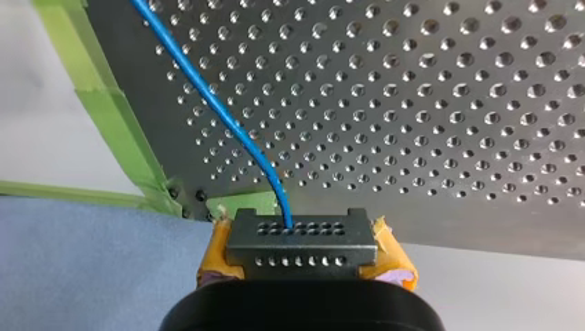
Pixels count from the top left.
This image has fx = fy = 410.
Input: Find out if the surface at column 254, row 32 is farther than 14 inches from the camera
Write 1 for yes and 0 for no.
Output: 0
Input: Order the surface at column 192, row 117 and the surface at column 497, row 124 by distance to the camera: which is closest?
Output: the surface at column 497, row 124
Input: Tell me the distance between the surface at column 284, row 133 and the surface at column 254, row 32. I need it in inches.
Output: 3 inches
